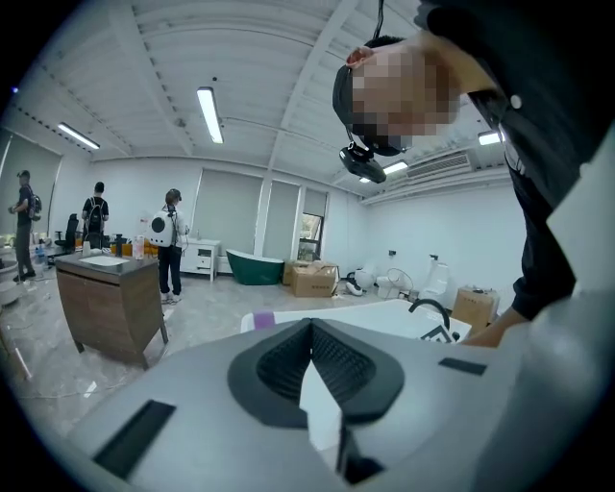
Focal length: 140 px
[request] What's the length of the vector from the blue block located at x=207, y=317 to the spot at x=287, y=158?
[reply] I can't find the blue block in this picture.
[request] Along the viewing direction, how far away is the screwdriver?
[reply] I can't spot any screwdriver.
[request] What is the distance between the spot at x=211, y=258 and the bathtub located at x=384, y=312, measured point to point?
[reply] Approximately 9.9 feet.
